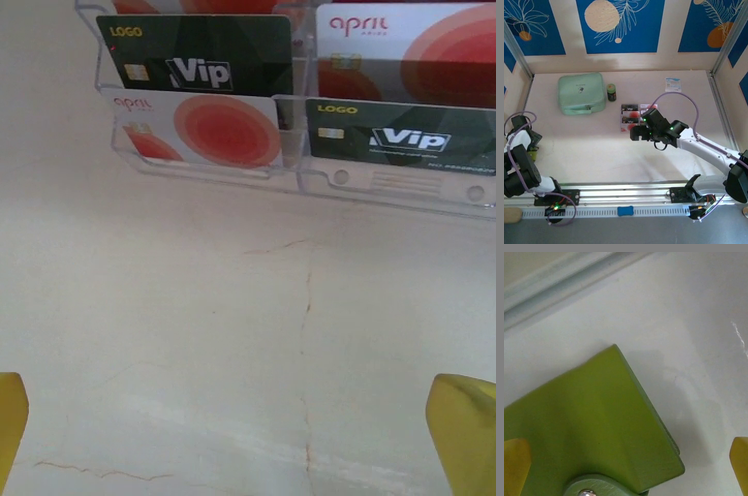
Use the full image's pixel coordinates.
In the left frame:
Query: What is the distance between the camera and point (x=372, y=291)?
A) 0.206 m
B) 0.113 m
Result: A) 0.206 m
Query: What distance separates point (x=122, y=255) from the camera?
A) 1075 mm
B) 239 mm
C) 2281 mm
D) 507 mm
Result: B) 239 mm
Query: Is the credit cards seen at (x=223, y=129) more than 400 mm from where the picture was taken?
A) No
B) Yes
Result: A) No
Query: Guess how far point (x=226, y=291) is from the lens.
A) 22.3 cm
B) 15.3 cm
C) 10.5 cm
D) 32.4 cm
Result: A) 22.3 cm
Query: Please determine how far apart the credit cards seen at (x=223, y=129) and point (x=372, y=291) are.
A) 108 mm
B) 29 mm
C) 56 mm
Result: A) 108 mm
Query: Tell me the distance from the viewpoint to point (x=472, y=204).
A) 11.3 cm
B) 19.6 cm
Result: B) 19.6 cm
